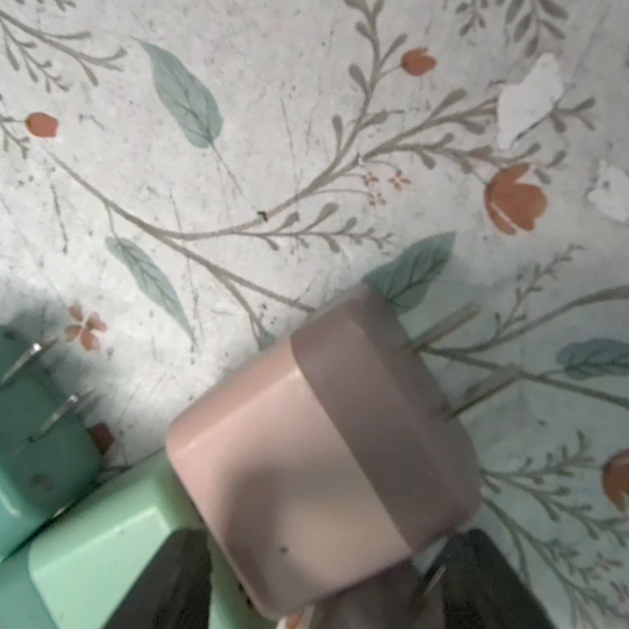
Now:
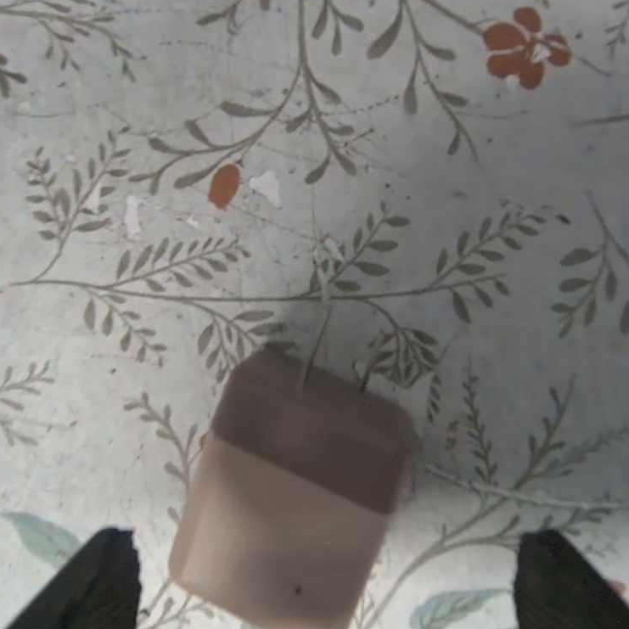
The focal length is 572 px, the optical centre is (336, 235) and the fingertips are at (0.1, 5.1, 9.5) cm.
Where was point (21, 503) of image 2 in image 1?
[167, 40]
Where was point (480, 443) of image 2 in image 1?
out of view
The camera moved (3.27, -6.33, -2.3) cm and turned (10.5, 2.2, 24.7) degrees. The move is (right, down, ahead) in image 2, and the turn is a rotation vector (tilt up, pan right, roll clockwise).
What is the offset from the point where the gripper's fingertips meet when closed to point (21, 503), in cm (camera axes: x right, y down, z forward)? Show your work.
Match in image 1: (167, 40)
Lens distortion: small, but non-square pixels can throw off triangulation
Depth by eye ~ 15.1 cm
Right of the camera ~ -8.3 cm
Down from the camera ~ 6.6 cm
Offset = (right, down, depth) - fingertips = (-8.3, 6.6, 15.1) - (0.1, 5.1, 9.5) = (-8.4, 1.5, 5.6) cm
Would closing now pinch that exact spot? no
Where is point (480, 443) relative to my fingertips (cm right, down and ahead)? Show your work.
Match in image 1: out of view, so can't triangulate
Depth by eye ~ 13.5 cm
Right of the camera ~ 3.4 cm
Down from the camera ~ 4.6 cm
Offset = (right, down, depth) - fingertips = (3.4, 4.6, 13.5) - (0.1, 5.1, 9.5) = (3.3, -0.5, 4.0) cm
Would closing now pinch that exact spot? no
